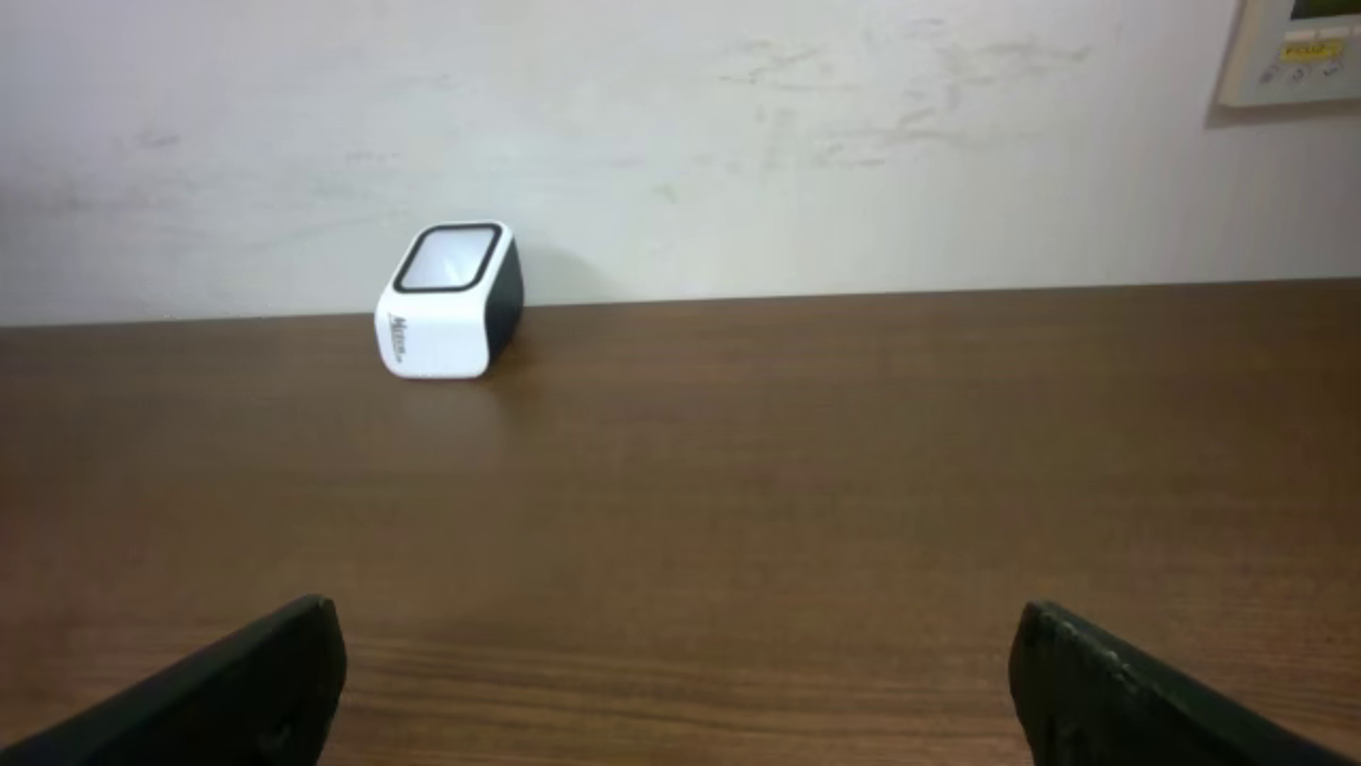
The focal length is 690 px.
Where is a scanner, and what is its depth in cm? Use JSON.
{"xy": [449, 298], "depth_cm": 51.7}
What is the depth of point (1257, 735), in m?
0.060
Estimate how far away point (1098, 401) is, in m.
0.436
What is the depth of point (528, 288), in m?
0.651
